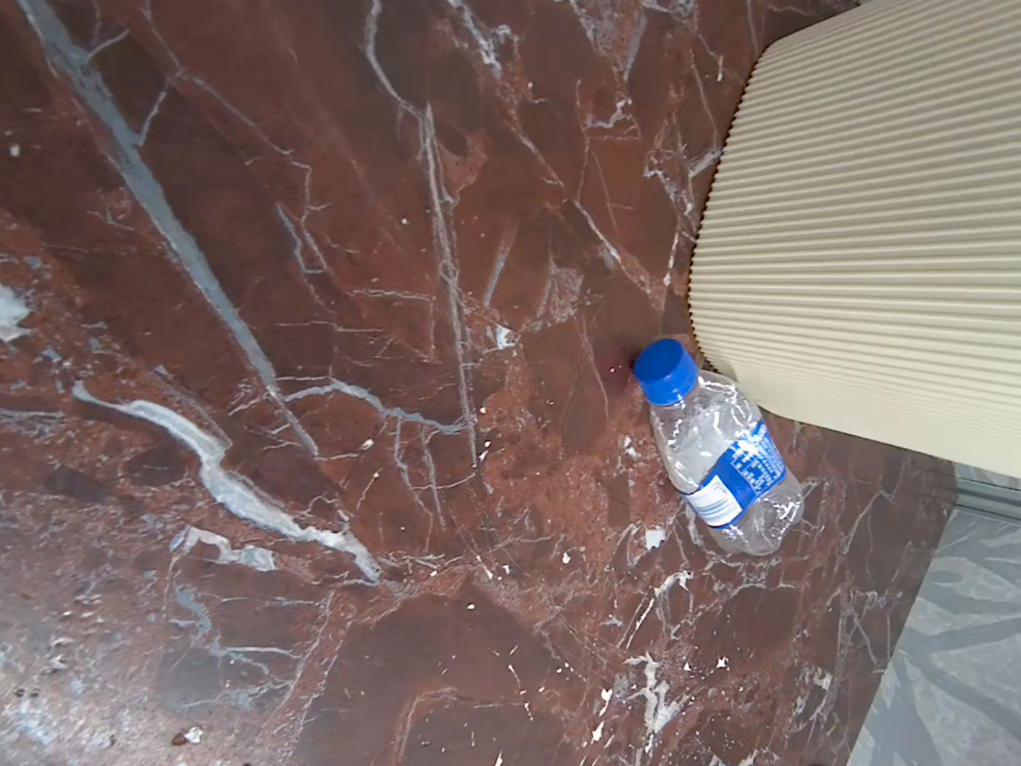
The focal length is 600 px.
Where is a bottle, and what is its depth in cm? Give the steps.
Position in the image: (734, 481)
Opposite edges: (667, 472), (762, 420)
Size in the image = √((762 − 667)² + (472 − 420)²) = 108 px
True size ≈ 6.4 cm
Distance from the camera = focal length × true size / size in the image = 600 × 6.4 / 108 = 35.6 cm
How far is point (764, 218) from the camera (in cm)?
32.1
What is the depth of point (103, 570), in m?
0.20
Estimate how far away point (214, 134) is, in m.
0.19
